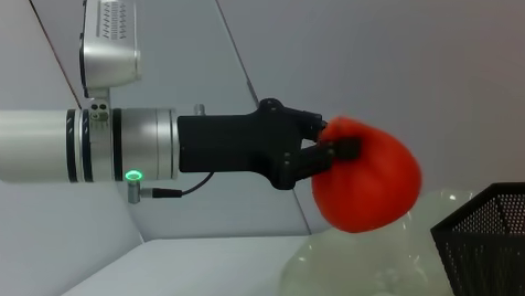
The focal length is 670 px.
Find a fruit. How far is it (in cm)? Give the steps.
Position in the image: (365, 176)
Edge pixels: (347, 232), (381, 130)
Size in pixels = √((381 - 347)² + (232 - 130)²) = 108 px
Real size ≈ 7.9 cm
Distance = focal length × real size / size in pixels = 670 × 7.9 / 108 = 49.0 cm
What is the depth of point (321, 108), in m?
0.761
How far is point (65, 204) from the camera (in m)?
1.082
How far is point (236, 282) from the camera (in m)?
0.797
